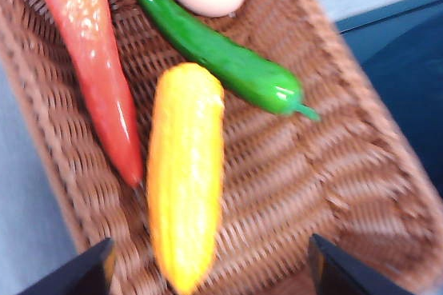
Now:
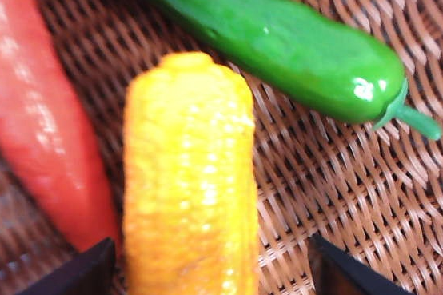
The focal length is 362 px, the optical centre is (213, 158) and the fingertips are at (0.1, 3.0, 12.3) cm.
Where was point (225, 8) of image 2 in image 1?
[210, 48]
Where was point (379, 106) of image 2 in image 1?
[288, 103]
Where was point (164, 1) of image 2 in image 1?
[178, 42]
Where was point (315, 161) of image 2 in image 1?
[258, 141]
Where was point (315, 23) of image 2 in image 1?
[256, 59]
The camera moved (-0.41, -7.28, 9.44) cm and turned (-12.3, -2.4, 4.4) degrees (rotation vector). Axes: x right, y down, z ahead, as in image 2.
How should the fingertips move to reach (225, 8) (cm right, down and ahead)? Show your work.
Match in image 1: (210, 48)
Lens distortion: small
With the camera's turn undone = (210, 48) rotated by (12.3, 2.4, -4.4) degrees = (213, -44)
Disparity in y = -44 − 8 = -52 px
Pixels from centre = -44 − 158 = -202 px
Depth = (focal length × move down − pixels from centre × move ahead) / disparity = (362 × (-7.28) − (-202) × 9.44) / (-52) = (-2635.36 − (-1906.88)) / (-52) = -728.48 / (-52) = 14.0 cm
Right of the camera = (x − centre x) × depth / focal length = (225 − 213) × 14.0 / 362 = 0.5 cm
Down from the camera = (y − centre y) × depth / focal length = (8 − 158) × 14.0 / 362 = -5.8 cm
Offset = (right, down, depth) − fingertips = (0.5, -5.8, 14.0) − (0.1, 3.0, 12.3) = (0.4, -8.8, 1.7) cm
Would closing now pinch that exact spot? no
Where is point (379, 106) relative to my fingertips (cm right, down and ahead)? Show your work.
Match in image 1: (288, 103)
Lens distortion: small
With the camera's turn undone = (288, 103) rotated by (12.3, 2.4, -4.4) degrees = (301, 12)
Disparity in y = 12 − 106 = -94 px
Pixels from centre = 12 − 158 = -146 px
Depth = (focal length × move down − pixels from centre × move ahead) / disparity = (362 × (-7.28) − (-146) × 9.44) / (-94) = (-2635.36 − (-1378.24)) / (-94) = -1257.12 / (-94) = 13.4 cm
Right of the camera = (x − centre x) × depth / focal length = (379 − 213) × 13.4 / 362 = 6.1 cm
Down from the camera = (y − centre y) × depth / focal length = (106 − 158) × 13.4 / 362 = -1.9 cm
Offset = (right, down, depth) − fingertips = (6.1, -1.9, 13.4) − (0.1, 3.0, 12.3) = (6.0, -4.9, 1.1) cm
Would closing now pinch that exact spot? no
